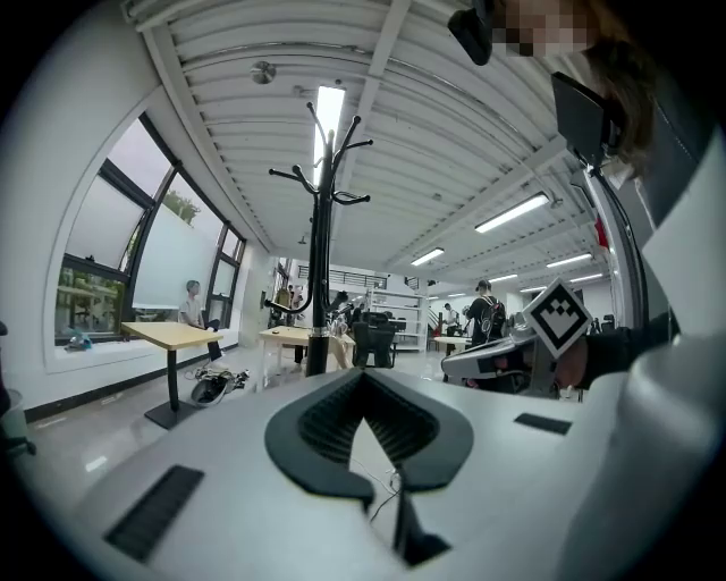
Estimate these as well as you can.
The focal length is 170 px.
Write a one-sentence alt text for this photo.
A fisheye view of a bright white workspace with a black stand in the middle, windows on the left and people in the background.
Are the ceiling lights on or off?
They are on.
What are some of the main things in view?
Coat rack, tables, windows, chairs, ceiling lights, people, black-and-white marker
Please identify which of the coat rack seen at x=320, y=251 and pixel x=277, y=382 is nearest the camera. Tell me briefly.
The coat rack seen at x=320, y=251 is the nearer one.
I need to know: is pixel x=361, y=173 over 3 m from the camera? (yes/no)
no
What's the range from the camera to pixel x=405, y=264 in m? Tell me briefly.
Estimated at 4.6 m.
